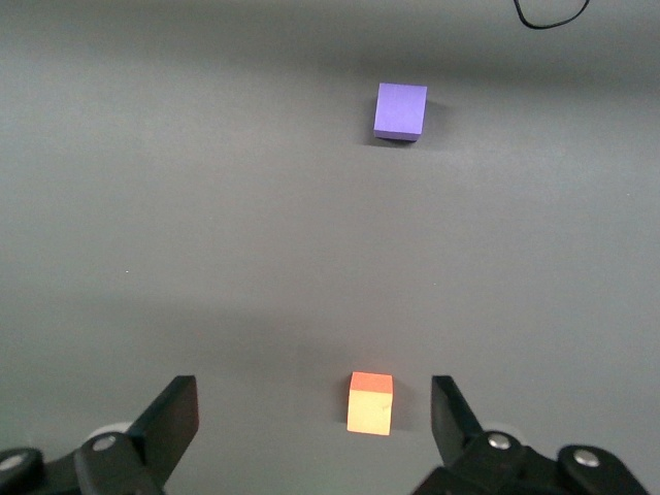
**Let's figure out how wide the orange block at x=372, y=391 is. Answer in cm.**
6.1cm

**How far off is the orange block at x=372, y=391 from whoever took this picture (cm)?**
56.1cm

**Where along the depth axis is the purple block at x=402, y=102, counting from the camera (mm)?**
514mm

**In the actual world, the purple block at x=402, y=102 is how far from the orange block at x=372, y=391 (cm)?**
39.4cm

